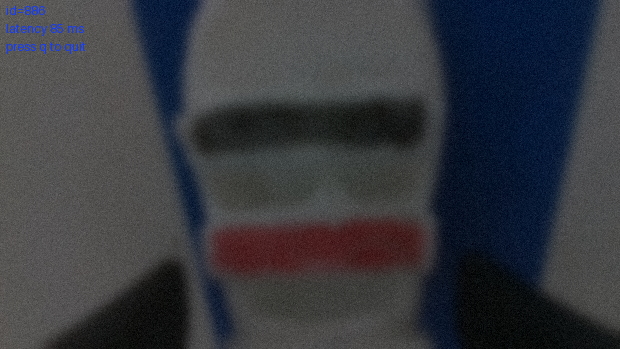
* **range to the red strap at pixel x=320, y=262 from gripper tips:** 3 cm
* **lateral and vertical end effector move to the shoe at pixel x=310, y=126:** 0 cm left / 5 cm up
